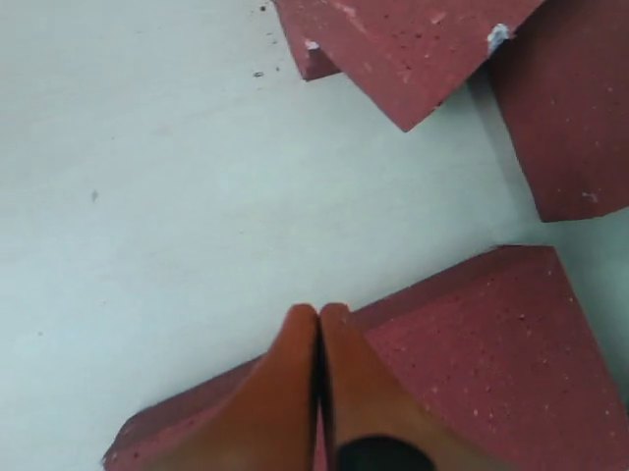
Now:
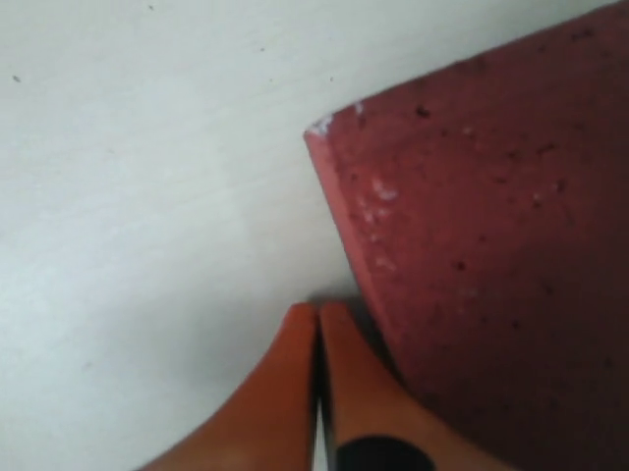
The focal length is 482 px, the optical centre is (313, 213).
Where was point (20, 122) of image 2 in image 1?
[34, 353]
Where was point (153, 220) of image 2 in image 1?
[94, 399]
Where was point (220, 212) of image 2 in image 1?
[126, 395]
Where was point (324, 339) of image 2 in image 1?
on the gripper
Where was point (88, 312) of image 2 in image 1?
[59, 445]
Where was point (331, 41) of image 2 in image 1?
[184, 315]
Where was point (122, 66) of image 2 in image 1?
[85, 327]
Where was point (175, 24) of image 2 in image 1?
[111, 308]
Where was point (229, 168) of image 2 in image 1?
[132, 374]
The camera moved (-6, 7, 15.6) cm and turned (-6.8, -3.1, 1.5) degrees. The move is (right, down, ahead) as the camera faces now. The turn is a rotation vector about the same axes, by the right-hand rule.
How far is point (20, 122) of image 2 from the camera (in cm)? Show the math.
Match in image 1: (34, 353)
Lens distortion: small
Corrected for the turn = (34, 353) rotated by (6.8, 3.1, -1.5) degrees = (77, 296)
Parallax in y = 296 - 122 = 174 px
Pixels from centre = 296 - 213 = 83 px
Depth = (focal length * move down - pixels from centre * move ahead) / parallax = (482 * 7 - 83 * 15.6) / 174 = (3374 - 1294.8) / 174 = 2079.2 / 174 = 11.9 cm
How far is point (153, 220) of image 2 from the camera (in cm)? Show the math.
Match in image 1: (94, 399)
Lens distortion: small
Corrected for the turn = (94, 399) rotated by (6.8, 3.1, -1.5) degrees = (136, 338)
Parallax in y = 338 - 220 = 118 px
Pixels from centre = 338 - 213 = 125 px
Depth = (focal length * move down - pixels from centre * move ahead) / parallax = (482 * 7 - 125 * 15.6) / 118 = (3374 - 1950) / 118 = 1424 / 118 = 12.1 cm
